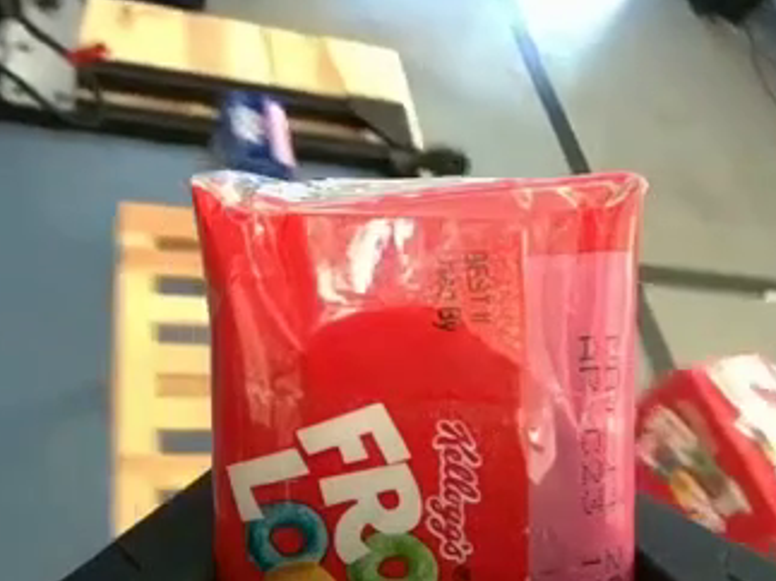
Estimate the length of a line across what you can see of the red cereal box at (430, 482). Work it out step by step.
Actual size ≈ 4.0 cm
Edge pixels: (217, 482), (630, 482)
Apparent size = 630 − 217 = 413 px
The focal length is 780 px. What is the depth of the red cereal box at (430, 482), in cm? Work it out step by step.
Distance from the camera = focal length × actual size / apparent size = 780 × 4.0 / 413 = 7.6 cm
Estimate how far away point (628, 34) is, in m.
2.96
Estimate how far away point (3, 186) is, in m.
0.58
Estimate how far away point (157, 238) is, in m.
0.38
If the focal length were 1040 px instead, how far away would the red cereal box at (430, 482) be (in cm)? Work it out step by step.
Distance from the camera = focal length × actual size / apparent size = 1040 × 4.0 / 413 = 10.1 cm
